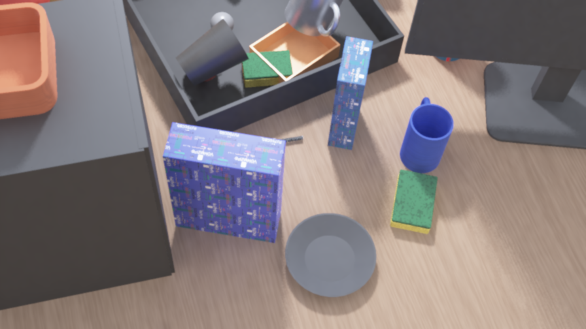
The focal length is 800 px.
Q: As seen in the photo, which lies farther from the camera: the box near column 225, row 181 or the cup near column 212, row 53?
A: cup
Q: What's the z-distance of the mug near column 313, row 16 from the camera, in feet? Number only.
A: 4.6
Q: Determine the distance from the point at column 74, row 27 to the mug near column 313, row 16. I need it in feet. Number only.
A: 1.6
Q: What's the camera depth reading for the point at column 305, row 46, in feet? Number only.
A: 4.8
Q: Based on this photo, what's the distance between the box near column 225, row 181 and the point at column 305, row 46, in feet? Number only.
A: 1.4
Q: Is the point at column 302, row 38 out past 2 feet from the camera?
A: yes
